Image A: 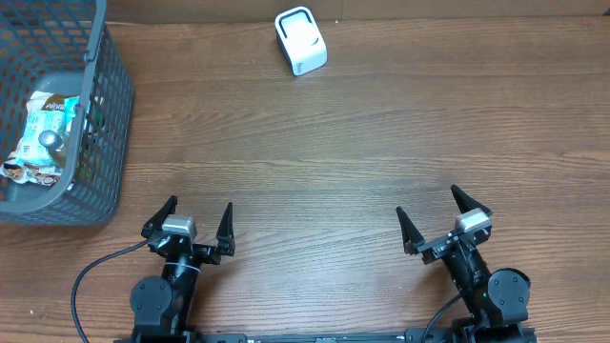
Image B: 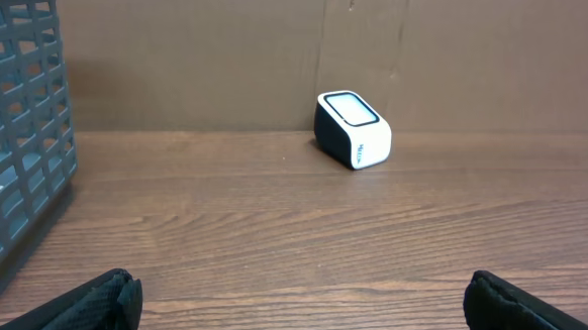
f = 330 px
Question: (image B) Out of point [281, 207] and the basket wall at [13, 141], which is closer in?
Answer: The basket wall at [13, 141] sits closer.

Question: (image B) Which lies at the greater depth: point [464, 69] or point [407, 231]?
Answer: Point [464, 69] sits farther back.

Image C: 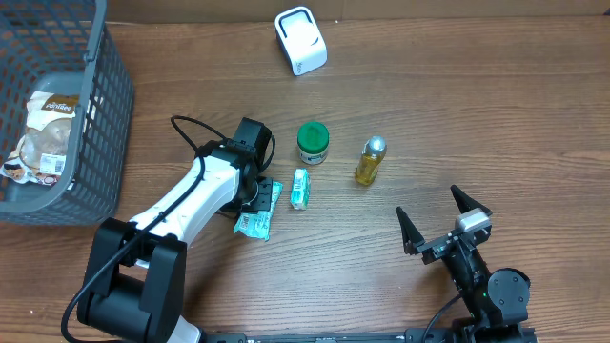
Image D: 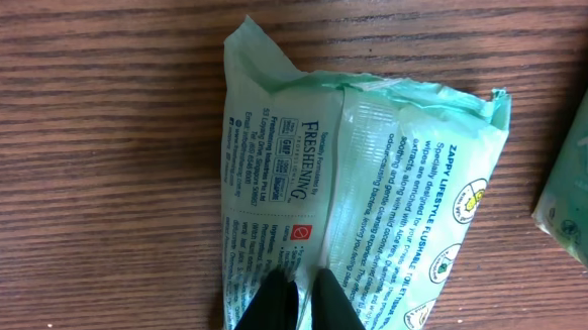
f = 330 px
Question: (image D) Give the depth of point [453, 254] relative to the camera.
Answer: Roughly 0.087 m.

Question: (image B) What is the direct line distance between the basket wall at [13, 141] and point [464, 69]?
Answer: 0.690 m or so.

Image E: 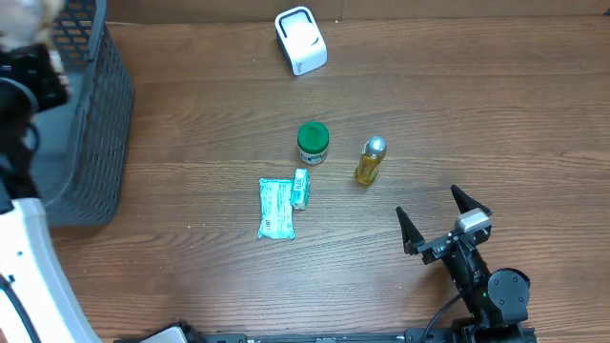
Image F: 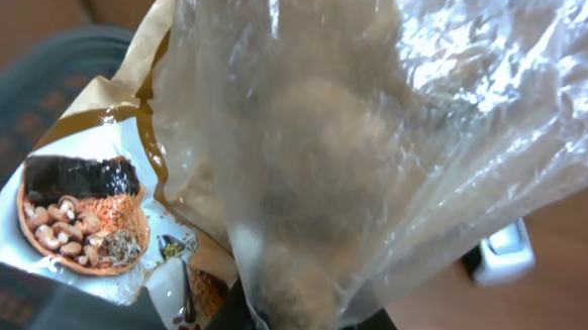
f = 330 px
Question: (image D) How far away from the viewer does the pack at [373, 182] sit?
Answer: Around 0.080 m.

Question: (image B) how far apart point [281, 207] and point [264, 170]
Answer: Roughly 0.099 m in a straight line.

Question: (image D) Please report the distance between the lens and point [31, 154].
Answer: Point [31, 154] sits about 0.107 m away.

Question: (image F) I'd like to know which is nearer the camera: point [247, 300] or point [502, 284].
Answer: Point [247, 300] is closer to the camera.

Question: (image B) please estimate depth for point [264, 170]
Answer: It's roughly 0.500 m from the lens.

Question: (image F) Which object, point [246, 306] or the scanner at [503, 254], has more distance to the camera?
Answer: The scanner at [503, 254].

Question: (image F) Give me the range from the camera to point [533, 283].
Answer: 0.569 m, roughly.

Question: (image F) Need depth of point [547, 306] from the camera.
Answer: About 0.546 m.

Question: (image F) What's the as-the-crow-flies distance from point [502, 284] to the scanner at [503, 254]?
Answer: They're about 0.078 m apart.

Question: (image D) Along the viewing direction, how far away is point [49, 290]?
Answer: 0.128 m or so.

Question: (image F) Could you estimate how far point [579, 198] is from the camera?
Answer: 0.565 m.

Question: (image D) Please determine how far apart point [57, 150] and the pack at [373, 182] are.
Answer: Around 0.102 m.

